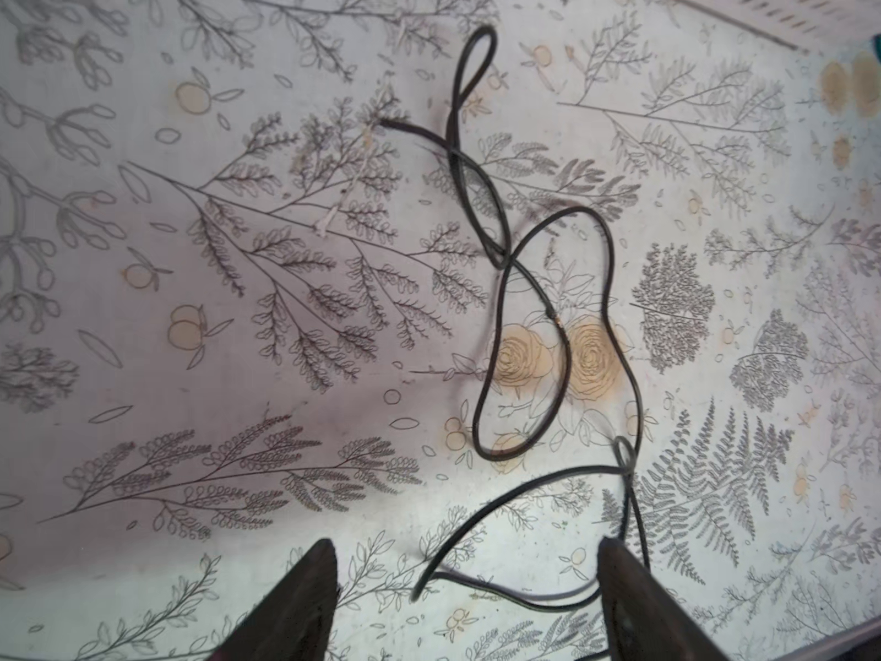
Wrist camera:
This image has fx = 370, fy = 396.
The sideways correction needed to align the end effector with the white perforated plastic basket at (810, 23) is 18 centimeters right.
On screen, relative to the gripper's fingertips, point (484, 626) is lower.
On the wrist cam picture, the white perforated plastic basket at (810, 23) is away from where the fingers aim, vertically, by 14 centimeters up.
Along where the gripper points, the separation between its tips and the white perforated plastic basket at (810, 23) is 18 centimeters.
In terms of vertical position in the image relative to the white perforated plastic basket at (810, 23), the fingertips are further down.
